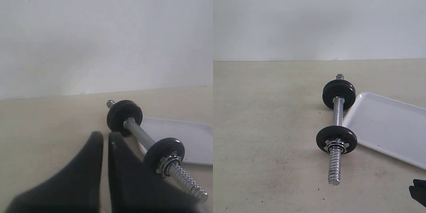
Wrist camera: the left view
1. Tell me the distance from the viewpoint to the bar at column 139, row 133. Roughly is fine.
About 475 mm
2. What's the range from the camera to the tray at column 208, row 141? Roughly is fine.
About 579 mm
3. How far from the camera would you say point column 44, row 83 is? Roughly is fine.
About 680 mm
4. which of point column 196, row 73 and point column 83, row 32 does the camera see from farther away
Point column 196, row 73
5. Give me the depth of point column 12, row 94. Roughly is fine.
About 651 mm
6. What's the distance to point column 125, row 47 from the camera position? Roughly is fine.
About 747 mm
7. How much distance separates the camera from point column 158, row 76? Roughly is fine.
About 894 mm
